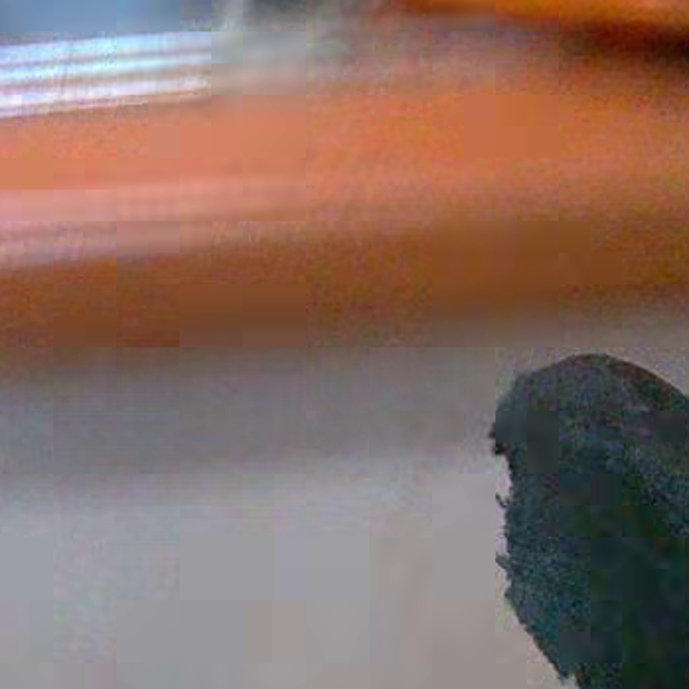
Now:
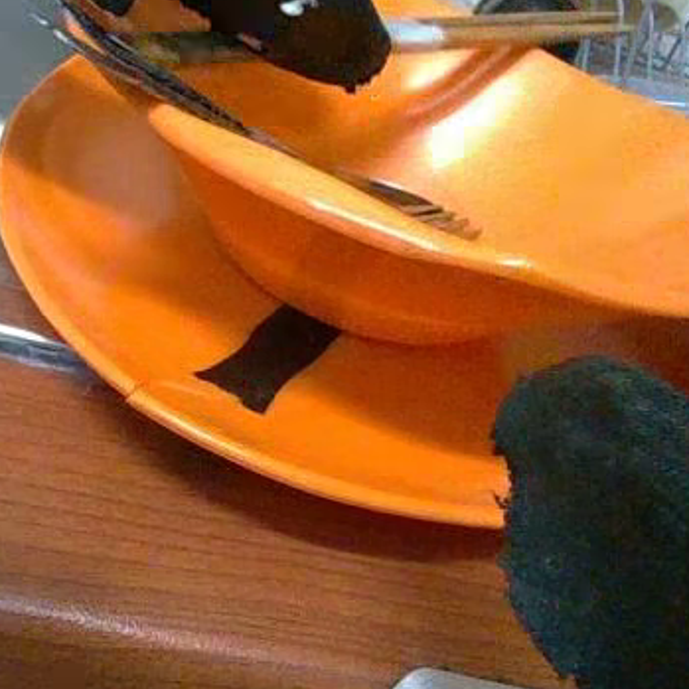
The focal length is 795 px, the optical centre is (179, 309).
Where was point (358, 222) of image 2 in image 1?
out of view
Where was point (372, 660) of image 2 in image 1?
out of view
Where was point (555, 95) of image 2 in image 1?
out of view
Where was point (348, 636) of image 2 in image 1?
out of view
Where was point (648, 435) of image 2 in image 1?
on the gripper
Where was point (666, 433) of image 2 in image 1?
on the gripper
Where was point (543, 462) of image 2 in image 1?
on the gripper
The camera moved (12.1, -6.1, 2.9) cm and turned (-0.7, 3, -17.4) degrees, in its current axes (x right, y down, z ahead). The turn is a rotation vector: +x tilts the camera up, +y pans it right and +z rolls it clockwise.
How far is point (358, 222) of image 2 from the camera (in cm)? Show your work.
In image 1: out of view, so can't triangulate
Depth ≈ 13.7 cm
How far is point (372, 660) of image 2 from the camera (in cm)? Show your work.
In image 1: out of view, so can't triangulate
Depth ≈ 13.9 cm
